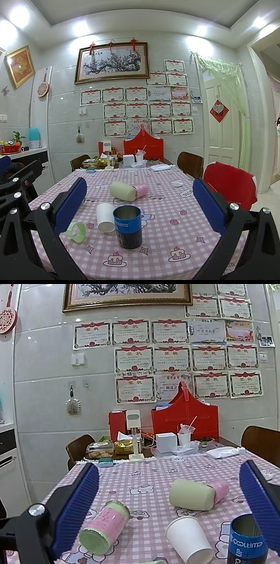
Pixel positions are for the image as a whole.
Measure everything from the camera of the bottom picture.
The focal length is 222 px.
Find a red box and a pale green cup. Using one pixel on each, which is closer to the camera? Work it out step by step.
Red box: pixel (184, 417), depth ~ 134.5 cm
Pale green cup: pixel (192, 495), depth ~ 51.7 cm
Comparison: 51.7 < 134.5
Closer: pale green cup
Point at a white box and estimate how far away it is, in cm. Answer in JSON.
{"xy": [166, 442], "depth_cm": 113.8}
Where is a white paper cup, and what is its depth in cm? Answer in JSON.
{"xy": [189, 541], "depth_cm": 33.1}
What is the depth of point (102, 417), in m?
1.504
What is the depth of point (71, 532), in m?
0.075
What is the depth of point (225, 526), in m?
0.441
